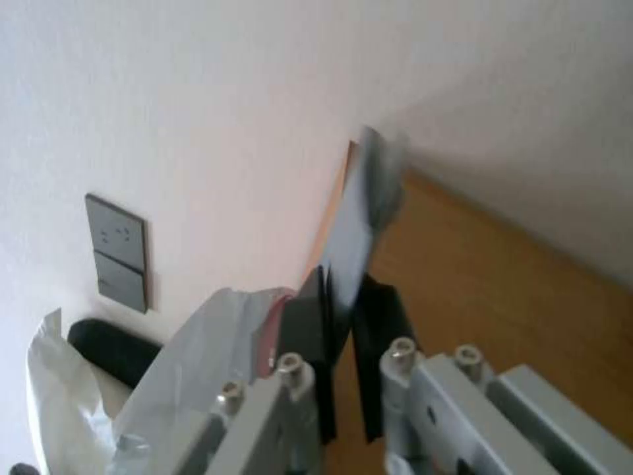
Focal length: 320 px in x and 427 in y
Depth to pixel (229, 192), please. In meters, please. around 0.378m
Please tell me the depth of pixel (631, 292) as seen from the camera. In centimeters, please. around 32.6cm
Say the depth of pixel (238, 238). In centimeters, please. around 41.3cm
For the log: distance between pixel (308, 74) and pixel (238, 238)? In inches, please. around 7.5in
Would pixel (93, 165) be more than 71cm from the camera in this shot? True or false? false
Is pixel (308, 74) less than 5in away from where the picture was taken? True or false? false
